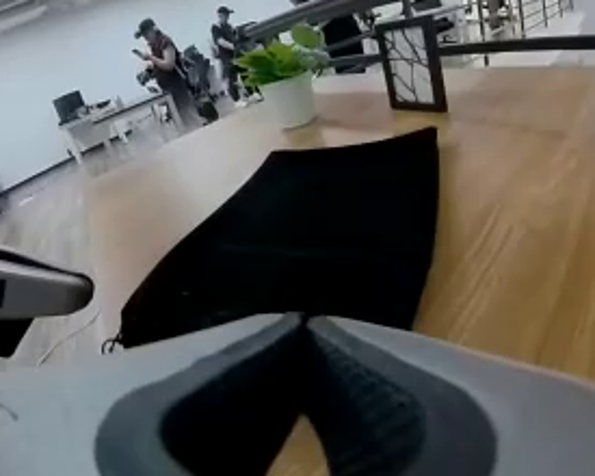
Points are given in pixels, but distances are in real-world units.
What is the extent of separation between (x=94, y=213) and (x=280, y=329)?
560 mm

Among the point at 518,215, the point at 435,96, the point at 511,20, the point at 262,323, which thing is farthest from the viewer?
the point at 511,20

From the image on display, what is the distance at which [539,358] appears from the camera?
15.3 cm

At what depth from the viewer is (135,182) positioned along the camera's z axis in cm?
60.6

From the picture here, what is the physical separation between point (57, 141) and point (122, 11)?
2556 millimetres

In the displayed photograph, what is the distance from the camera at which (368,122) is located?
1.683ft

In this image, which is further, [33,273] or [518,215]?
[518,215]

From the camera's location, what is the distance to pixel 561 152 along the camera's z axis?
275 mm

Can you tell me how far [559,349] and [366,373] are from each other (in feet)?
0.459

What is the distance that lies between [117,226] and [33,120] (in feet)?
19.942

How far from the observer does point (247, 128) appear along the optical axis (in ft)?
2.311

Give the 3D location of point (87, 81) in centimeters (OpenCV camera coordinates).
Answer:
(-367.8, -251.9, 459.9)

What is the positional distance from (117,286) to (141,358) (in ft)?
0.942

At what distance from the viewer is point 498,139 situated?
1.111 ft

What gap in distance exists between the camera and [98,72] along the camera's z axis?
4.620 metres

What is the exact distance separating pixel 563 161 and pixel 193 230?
1.292ft

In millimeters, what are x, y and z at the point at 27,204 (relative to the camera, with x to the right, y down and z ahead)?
(-3704, -265, 3763)

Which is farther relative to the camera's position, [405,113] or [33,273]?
[405,113]

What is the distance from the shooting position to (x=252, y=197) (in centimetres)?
39.1

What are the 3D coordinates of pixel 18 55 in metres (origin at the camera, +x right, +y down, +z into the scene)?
(-4.722, -2.729, 3.851)

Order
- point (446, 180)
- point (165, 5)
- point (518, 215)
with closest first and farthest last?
point (518, 215)
point (446, 180)
point (165, 5)

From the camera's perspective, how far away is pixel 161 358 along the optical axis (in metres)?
0.082

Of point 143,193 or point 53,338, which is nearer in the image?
point 143,193
